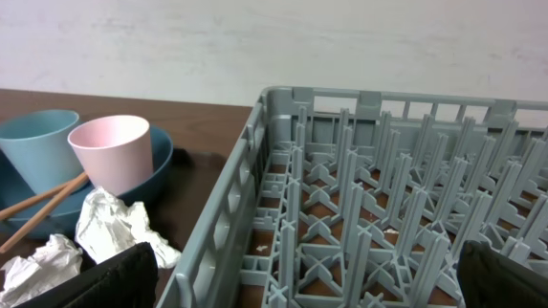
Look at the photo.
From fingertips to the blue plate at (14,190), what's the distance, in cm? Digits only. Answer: 41.6
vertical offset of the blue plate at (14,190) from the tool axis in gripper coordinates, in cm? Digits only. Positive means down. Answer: 11.3
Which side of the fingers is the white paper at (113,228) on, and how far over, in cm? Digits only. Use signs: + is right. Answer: -16.6
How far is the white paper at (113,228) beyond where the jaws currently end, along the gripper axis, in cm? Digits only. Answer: 14.8
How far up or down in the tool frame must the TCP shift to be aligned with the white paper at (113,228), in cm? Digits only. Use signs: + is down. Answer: 10.1
